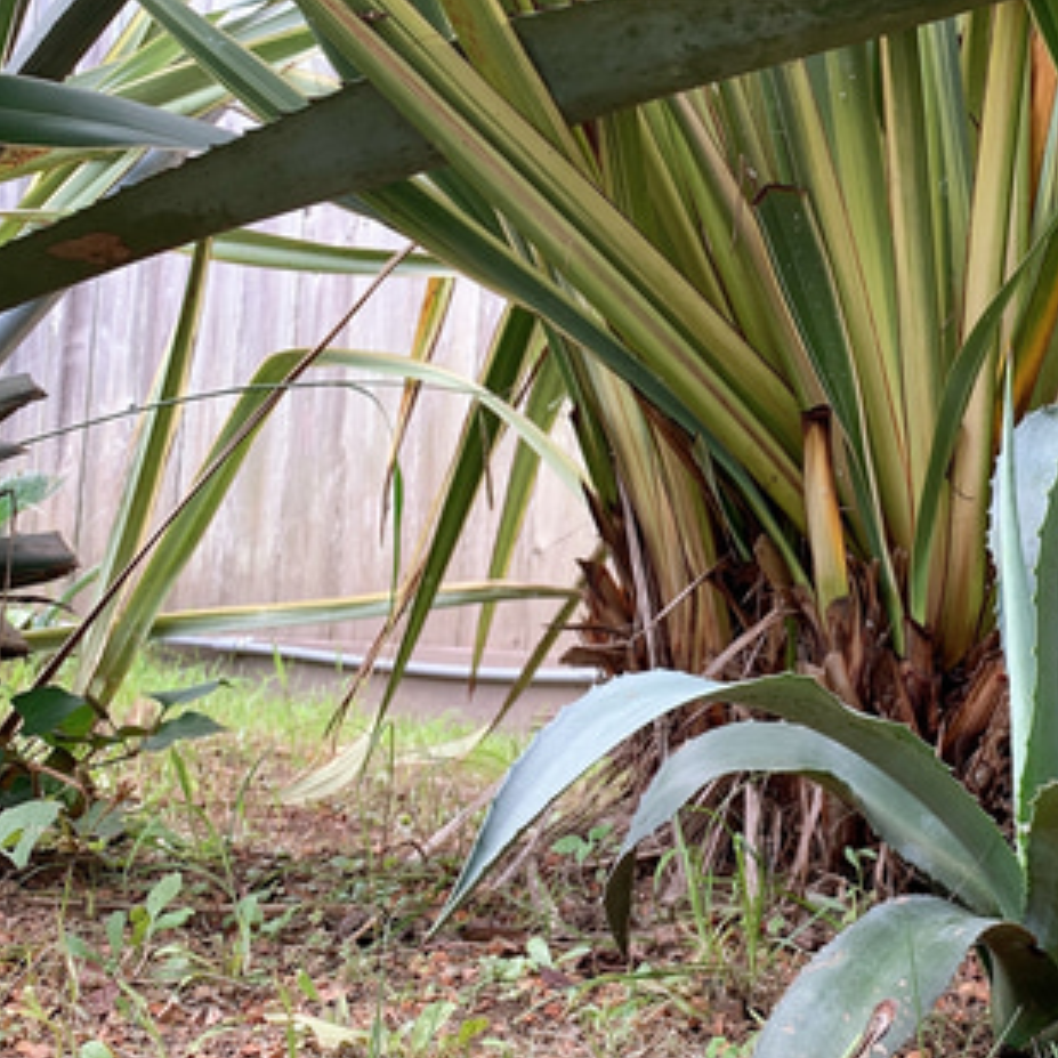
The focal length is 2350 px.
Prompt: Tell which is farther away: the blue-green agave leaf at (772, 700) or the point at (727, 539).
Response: The point at (727, 539) is farther.

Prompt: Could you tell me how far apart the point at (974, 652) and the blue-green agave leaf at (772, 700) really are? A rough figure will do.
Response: Somewhere around 0.3 m.

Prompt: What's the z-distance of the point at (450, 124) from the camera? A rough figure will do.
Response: The point at (450, 124) sits about 1.3 m away.

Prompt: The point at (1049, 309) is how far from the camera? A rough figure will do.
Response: 1.5 m or so.

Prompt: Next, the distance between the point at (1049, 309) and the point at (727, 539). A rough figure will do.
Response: Roughly 0.3 m.

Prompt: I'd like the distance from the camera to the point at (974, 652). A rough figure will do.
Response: 1.5 m from the camera.

